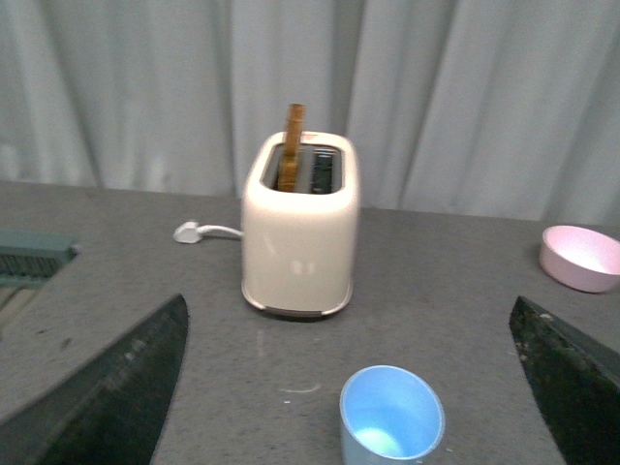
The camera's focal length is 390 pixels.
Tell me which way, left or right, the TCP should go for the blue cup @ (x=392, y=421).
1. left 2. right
2
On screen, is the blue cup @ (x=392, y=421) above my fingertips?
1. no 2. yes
1
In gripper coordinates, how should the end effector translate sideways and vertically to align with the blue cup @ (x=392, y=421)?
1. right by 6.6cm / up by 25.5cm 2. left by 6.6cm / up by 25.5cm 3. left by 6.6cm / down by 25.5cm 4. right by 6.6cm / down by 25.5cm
4
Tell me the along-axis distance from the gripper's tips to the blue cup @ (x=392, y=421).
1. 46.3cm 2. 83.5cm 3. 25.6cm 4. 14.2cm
4
